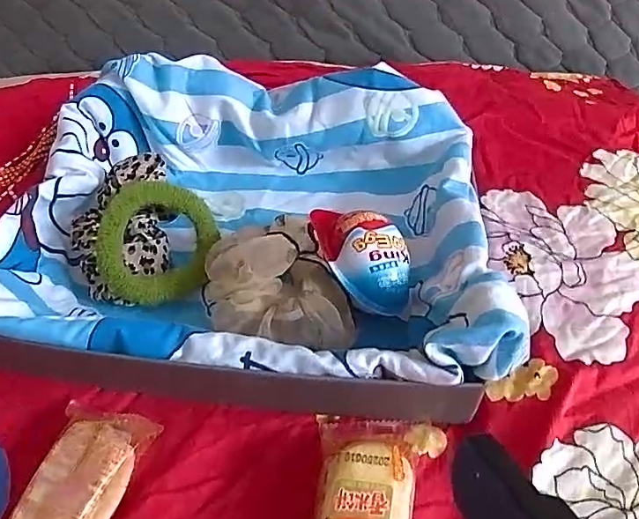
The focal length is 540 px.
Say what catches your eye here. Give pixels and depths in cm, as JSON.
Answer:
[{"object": "red-white-blue egg-shaped toy", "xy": [367, 255], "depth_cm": 29.3}]

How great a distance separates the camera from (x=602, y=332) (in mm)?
292

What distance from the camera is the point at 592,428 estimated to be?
24.6 cm

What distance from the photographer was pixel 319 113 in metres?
0.380

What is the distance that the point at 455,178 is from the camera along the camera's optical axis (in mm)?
340

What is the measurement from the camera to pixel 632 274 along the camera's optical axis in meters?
0.325

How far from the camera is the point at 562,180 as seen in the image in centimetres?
39.9

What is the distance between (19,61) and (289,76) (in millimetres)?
392

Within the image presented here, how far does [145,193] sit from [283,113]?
13.1 centimetres

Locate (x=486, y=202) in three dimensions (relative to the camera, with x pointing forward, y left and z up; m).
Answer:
(0.389, -0.125, 0.043)

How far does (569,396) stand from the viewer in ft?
0.848

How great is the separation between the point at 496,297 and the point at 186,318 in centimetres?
18.0

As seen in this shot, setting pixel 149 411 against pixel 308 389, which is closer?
pixel 308 389

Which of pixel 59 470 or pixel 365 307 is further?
pixel 365 307

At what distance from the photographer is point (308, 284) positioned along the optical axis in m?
0.297

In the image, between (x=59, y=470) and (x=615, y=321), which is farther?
(x=615, y=321)

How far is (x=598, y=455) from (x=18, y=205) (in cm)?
37.8

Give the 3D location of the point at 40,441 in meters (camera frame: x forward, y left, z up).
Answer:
(0.261, 0.154, -0.103)
